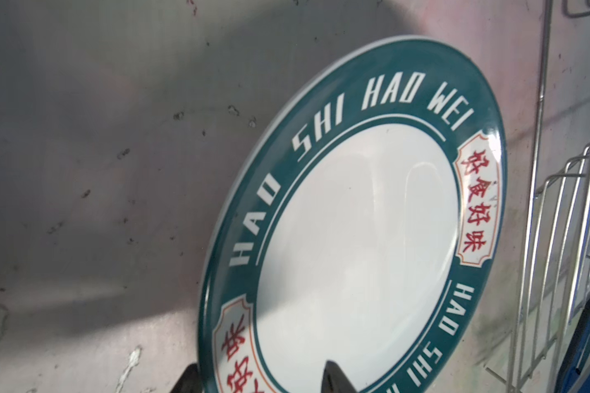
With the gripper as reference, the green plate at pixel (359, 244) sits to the right.
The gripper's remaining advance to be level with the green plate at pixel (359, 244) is 5.5 centimeters.
